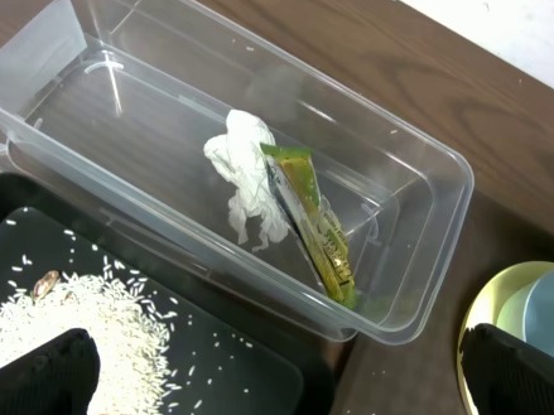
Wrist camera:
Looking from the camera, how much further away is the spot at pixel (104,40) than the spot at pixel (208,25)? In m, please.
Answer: 0.064 m
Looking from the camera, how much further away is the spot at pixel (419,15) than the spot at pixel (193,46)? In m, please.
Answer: 0.165 m
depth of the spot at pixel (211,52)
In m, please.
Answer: 0.298 m
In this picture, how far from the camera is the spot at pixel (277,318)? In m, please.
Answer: 0.309 m
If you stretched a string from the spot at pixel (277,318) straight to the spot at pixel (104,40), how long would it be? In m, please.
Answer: 0.269 m
